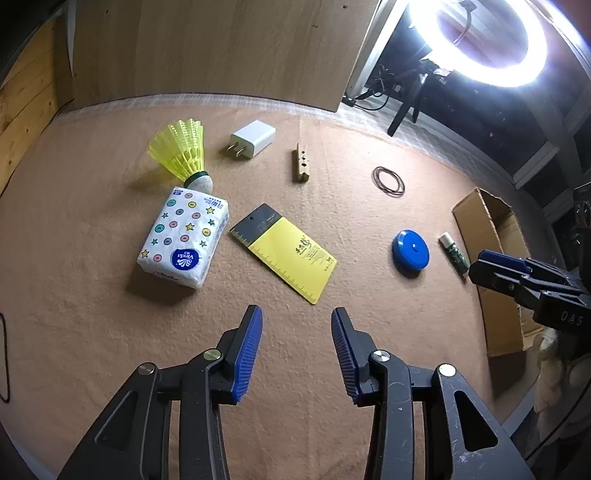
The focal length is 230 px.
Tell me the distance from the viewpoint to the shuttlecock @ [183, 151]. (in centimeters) about 18.0 centimeters
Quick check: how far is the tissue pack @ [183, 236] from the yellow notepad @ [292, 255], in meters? about 0.096 meters
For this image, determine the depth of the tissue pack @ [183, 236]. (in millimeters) about 156 millimeters
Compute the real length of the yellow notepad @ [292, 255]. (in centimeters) about 9.7 centimeters
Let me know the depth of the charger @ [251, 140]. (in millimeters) about 228 millimeters
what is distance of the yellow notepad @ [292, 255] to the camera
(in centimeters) about 20.4 centimeters
